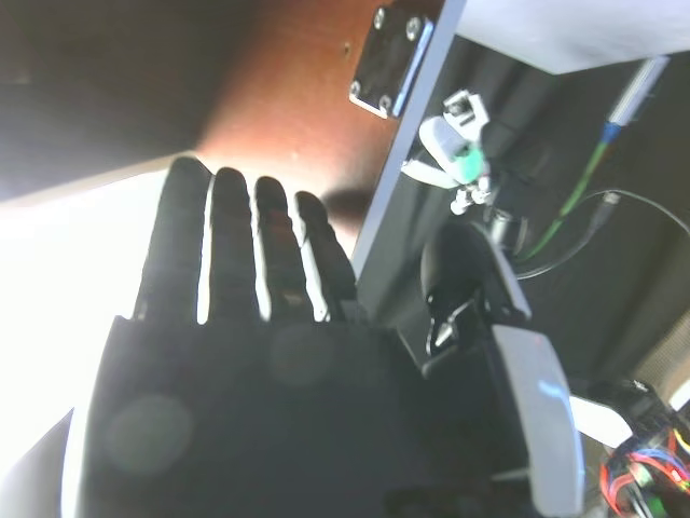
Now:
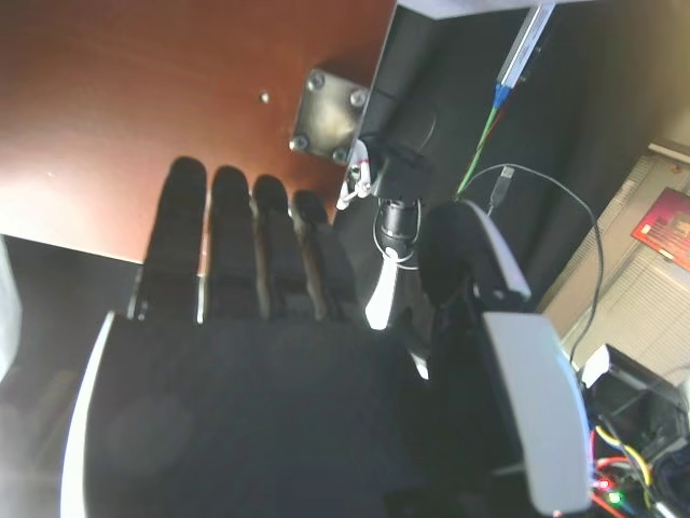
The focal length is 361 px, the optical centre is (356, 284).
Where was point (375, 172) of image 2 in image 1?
[493, 185]
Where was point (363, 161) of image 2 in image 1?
[485, 175]
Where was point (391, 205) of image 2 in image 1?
[498, 218]
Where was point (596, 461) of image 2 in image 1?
[675, 469]
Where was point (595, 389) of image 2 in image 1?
[684, 411]
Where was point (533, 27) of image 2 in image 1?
[645, 76]
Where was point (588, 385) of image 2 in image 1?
[675, 410]
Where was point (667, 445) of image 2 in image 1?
out of view
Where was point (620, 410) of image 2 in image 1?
out of view
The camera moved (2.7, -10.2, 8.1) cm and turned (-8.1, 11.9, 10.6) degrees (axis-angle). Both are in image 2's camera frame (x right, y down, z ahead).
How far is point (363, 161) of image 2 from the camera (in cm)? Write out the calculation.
Match in image 1: (485, 175)
Lens distortion: small
Without the rotation = (485, 175) rotated by (8.1, -11.9, -10.6) degrees = (384, 107)
Parallax in y = 107 − 161 = -54 px
Pixels from centre = 107 − 284 = -177 px
Depth = (focal length × move down − pixels from centre × move ahead) ÷ parallax = (361 × (-10.2) − (-177) × 8.1) ÷ (-54) = (-3682.2 − (-1433.7)) ÷ (-54) = -2248.5 ÷ (-54) = 41.6 cm
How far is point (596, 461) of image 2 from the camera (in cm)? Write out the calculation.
Match in image 1: (675, 469)
Lens distortion: too large to triangulate
Estimated depth ≈ 36.1 cm
